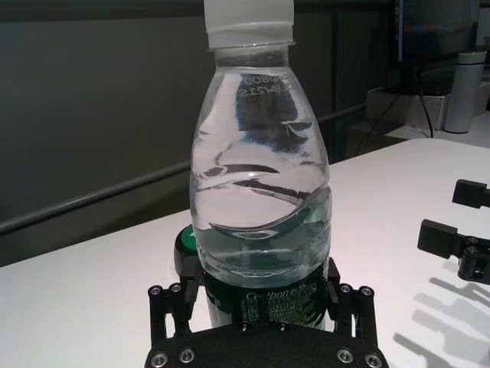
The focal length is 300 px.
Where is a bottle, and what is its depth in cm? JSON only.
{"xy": [261, 201], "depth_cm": 11.1}
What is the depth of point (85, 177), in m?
0.774
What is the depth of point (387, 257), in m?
0.316
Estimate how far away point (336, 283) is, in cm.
15.0
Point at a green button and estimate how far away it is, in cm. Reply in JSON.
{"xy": [187, 237], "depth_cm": 30.8}
